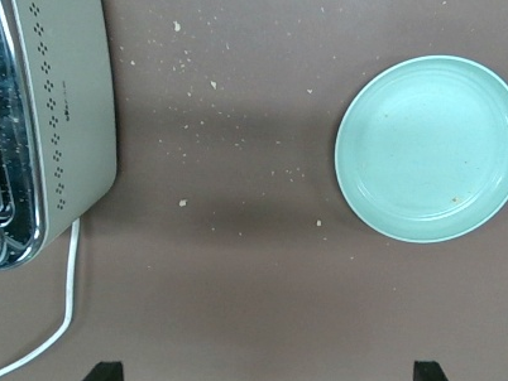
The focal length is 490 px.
1. Would tapping the toaster from the left move it closer to the middle of the image?
yes
2. If this picture were projected onto a screen, which side would the toaster be on for the audience in front: left or right?
left
3. After the wrist spins the camera 180 degrees about its viewing axis, where does the green plate located at [432, 136] appear, right or left?
left
